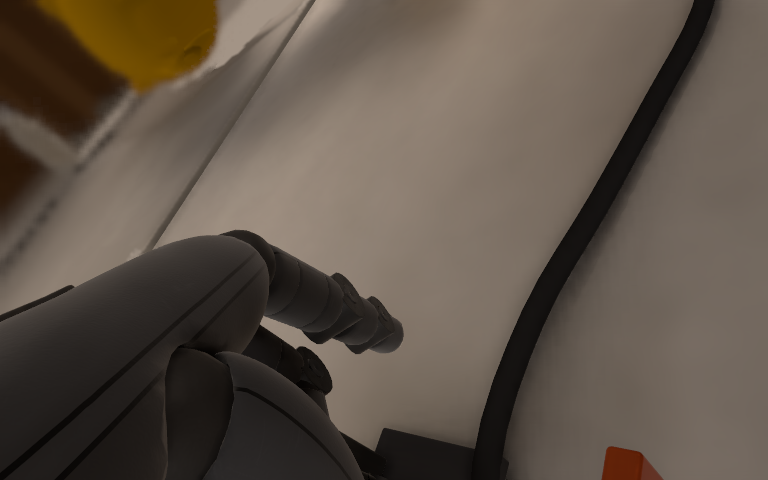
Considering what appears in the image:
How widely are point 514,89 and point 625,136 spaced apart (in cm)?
16.7

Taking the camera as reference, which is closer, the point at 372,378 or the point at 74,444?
the point at 74,444

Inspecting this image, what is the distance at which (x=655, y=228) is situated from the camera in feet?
1.156

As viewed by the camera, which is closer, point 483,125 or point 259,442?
point 259,442

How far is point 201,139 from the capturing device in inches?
36.58

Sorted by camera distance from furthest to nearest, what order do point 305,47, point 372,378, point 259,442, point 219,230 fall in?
point 305,47, point 219,230, point 372,378, point 259,442

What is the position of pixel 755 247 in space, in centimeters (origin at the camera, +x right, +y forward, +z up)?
(21.1, 30.8, -0.4)

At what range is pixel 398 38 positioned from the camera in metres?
0.767

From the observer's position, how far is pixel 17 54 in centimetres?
73.0

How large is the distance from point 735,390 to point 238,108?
0.899m

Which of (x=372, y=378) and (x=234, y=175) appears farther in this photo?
(x=234, y=175)

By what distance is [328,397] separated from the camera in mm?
434

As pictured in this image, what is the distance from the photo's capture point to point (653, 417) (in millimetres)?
287

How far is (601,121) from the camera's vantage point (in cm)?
43.8

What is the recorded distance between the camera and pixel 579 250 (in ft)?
1.160

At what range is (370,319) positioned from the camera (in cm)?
18.5

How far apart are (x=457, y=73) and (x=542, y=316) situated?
0.367 m

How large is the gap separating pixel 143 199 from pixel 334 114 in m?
0.344

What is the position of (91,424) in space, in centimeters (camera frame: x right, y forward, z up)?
(-3.4, 6.3, -2.1)

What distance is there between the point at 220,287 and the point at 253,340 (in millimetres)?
54

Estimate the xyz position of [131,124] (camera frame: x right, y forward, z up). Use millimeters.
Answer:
(-392, 840, 179)

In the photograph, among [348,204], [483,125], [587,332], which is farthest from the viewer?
[348,204]

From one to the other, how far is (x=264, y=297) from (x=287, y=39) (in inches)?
41.84
